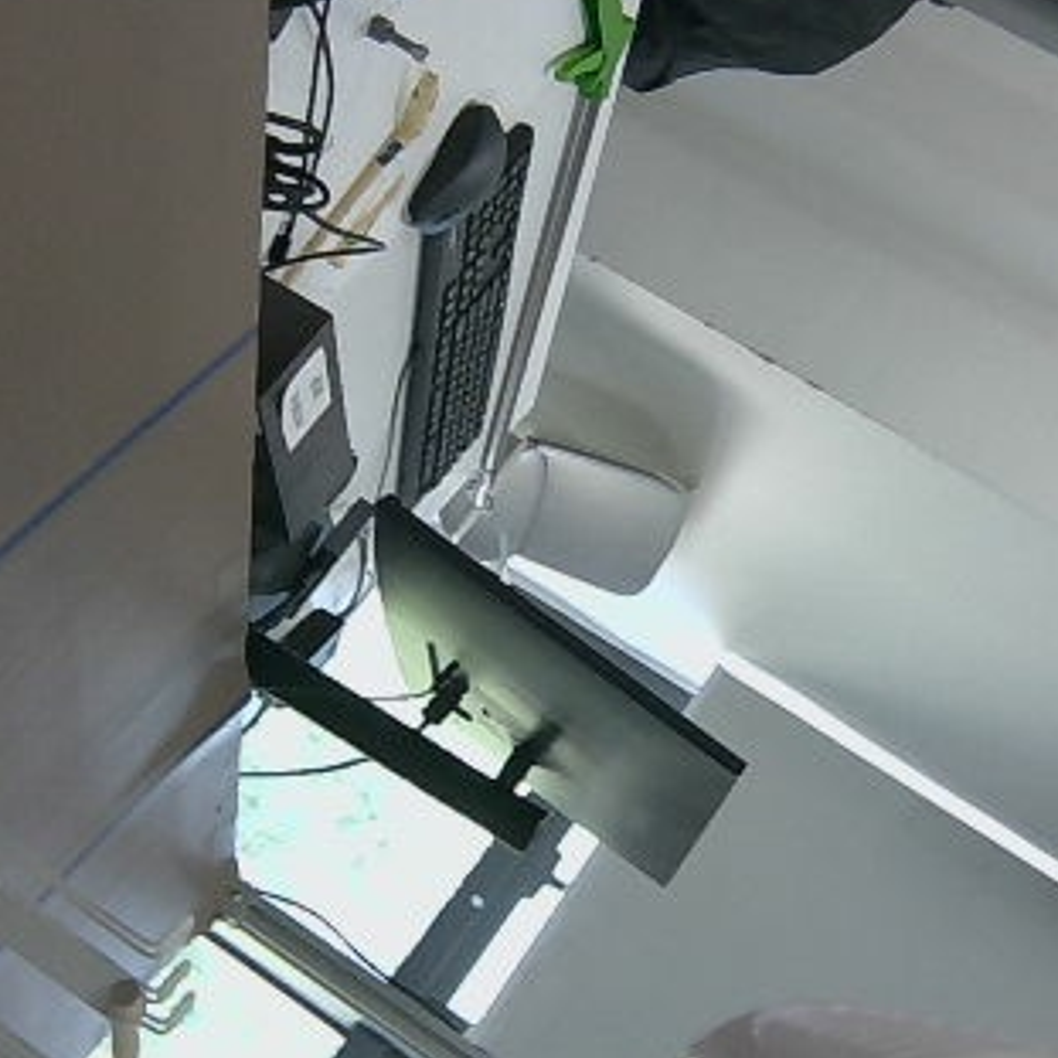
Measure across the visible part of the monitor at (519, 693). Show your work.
Actual size ≈ 31.2 cm
Edge pixels: (381, 596), (704, 823)
Size in pixels = √((704 − 381)² + (823 − 596)²) = 395 px
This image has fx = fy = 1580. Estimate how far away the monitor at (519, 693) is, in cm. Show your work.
Depth = focal length × actual size / size in pixels = 1580 × 31.2 / 395 = 124.8 cm
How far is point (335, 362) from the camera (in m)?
1.079
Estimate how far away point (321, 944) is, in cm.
144.3
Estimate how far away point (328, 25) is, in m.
0.957
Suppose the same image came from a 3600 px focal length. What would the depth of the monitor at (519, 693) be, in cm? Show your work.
Depth = focal length × actual size / size in pixels = 3600 × 31.2 / 395 = 284.4 cm
